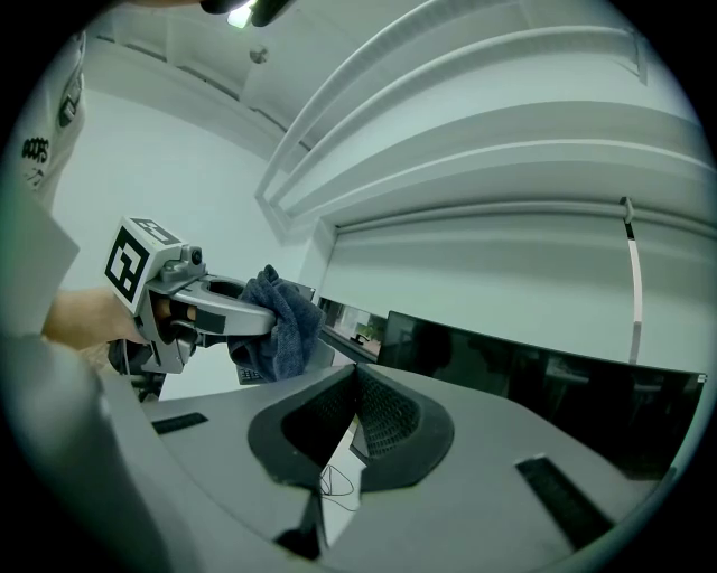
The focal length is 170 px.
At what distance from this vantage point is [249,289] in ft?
0.521

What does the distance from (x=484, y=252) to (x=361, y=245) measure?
30.85 inches

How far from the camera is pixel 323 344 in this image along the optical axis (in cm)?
67.7

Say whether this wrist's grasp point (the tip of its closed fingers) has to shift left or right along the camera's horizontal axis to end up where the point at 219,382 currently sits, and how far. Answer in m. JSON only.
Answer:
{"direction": "left", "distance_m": 0.552}

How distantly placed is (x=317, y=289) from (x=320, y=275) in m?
0.118

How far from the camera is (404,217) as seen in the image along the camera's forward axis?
0.920m

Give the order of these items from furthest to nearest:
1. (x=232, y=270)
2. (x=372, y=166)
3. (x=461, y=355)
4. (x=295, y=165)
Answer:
(x=295, y=165)
(x=232, y=270)
(x=372, y=166)
(x=461, y=355)

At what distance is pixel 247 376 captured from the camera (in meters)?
0.608

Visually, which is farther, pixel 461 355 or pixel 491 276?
pixel 491 276

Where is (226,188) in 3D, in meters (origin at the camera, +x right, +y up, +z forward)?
(-1.409, 1.035, 1.430)

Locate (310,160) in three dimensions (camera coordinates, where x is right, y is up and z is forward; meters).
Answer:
(-0.309, 0.841, 0.986)

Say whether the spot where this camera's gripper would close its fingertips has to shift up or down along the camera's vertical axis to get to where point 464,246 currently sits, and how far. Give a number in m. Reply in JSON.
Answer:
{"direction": "up", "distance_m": 0.216}

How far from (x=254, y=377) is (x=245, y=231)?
1.593m

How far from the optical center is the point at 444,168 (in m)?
0.593

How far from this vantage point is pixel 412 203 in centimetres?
83.4

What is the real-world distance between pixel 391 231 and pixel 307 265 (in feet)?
2.367

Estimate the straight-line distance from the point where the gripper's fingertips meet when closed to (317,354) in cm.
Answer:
64.8

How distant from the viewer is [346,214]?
46.45 inches

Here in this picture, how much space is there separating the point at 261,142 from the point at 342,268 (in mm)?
2032

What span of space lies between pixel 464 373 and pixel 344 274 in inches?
41.68

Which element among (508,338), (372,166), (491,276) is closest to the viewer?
(508,338)

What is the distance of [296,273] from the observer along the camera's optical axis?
4.401 ft

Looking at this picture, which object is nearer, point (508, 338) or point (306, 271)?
point (508, 338)

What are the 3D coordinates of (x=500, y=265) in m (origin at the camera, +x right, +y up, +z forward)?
(0.561, 0.068, 0.539)

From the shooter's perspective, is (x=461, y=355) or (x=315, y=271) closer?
(x=461, y=355)

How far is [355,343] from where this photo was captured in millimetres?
1071

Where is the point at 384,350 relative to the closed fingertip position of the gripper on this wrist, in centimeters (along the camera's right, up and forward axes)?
(6.8, -9.1, 23.4)
